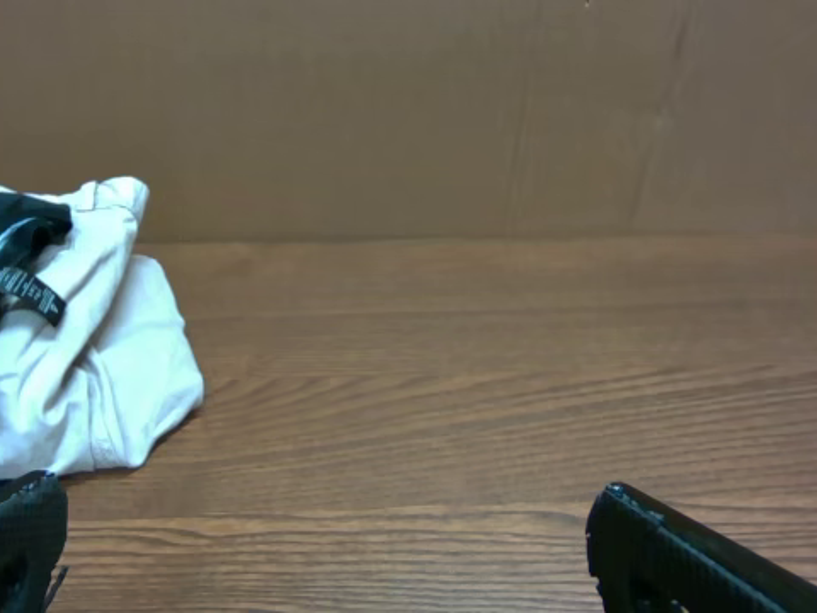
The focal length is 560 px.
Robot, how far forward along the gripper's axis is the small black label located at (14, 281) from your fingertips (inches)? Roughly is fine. around 9 in
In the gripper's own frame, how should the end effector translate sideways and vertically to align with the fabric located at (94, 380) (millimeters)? left 146 mm; down 117 mm
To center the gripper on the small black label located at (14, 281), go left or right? left
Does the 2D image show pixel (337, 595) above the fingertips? no
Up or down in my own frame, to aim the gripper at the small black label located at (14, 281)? down
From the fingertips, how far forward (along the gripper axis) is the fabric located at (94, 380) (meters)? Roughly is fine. around 0.21 m
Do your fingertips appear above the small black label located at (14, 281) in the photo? no
